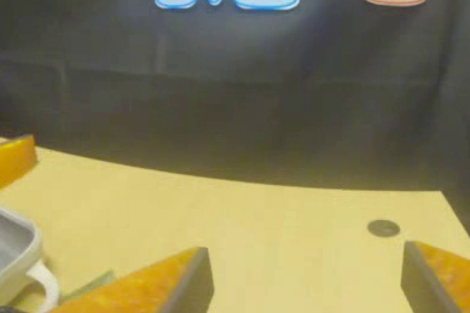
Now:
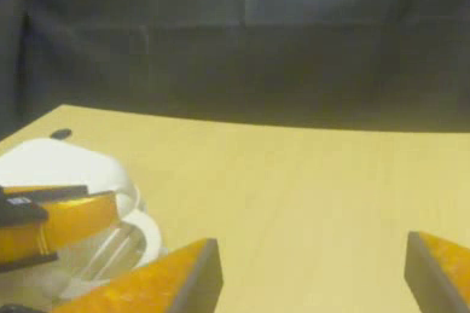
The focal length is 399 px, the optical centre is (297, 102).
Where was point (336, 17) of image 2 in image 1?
[238, 73]
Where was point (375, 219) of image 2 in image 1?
[252, 267]
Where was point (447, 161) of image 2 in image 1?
[338, 214]
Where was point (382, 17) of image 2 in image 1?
[282, 75]
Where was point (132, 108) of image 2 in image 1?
[42, 143]
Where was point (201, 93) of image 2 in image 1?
[106, 136]
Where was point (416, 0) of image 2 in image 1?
[316, 61]
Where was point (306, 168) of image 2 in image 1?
[193, 215]
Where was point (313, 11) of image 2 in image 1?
[217, 65]
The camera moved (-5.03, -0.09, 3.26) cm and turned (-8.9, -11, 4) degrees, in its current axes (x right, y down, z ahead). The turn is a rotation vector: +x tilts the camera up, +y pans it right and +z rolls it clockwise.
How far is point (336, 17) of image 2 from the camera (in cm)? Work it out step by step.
Same point in image 1: (238, 73)
Lens distortion: too large to triangulate
Depth: about 77.5 cm
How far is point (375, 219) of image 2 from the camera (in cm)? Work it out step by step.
Same point in image 1: (252, 267)
Lens distortion: too large to triangulate
Depth: about 50.9 cm
